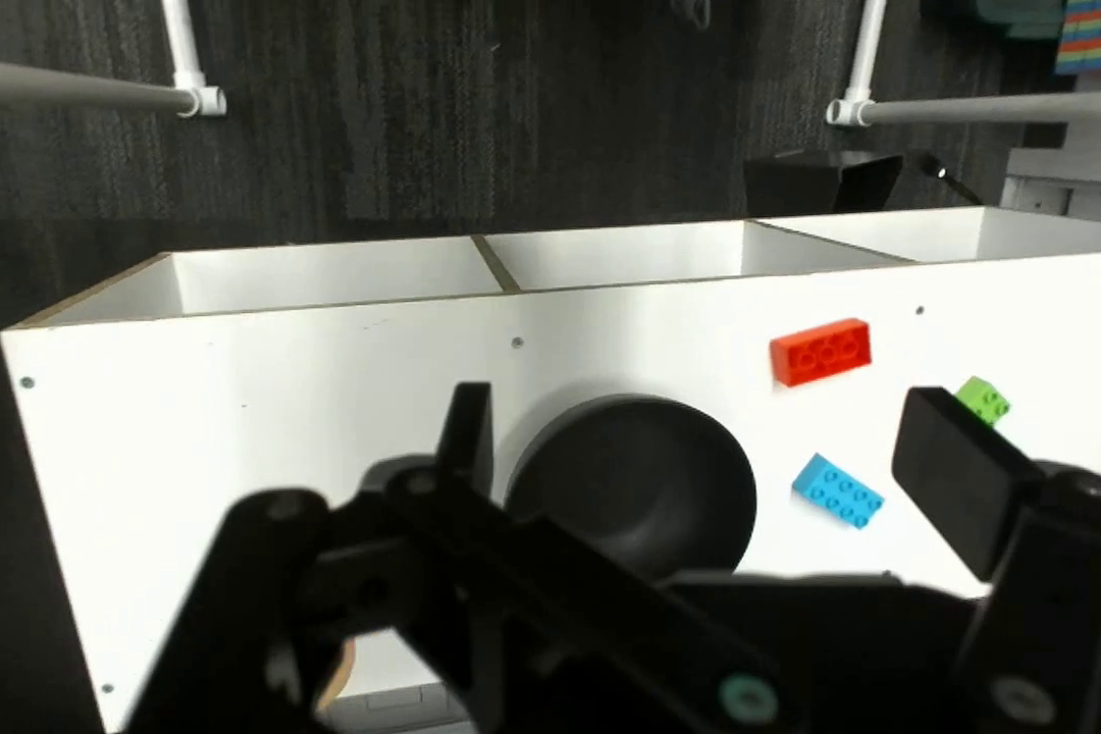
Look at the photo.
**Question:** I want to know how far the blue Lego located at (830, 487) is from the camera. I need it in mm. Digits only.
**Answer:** 563

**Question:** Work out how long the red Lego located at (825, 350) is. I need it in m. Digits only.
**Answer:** 0.073

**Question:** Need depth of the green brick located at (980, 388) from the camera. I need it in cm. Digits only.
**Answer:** 57.6

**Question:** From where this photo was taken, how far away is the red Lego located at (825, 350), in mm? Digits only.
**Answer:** 531

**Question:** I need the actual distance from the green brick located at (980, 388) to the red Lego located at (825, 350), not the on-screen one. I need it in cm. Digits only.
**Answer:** 14.5

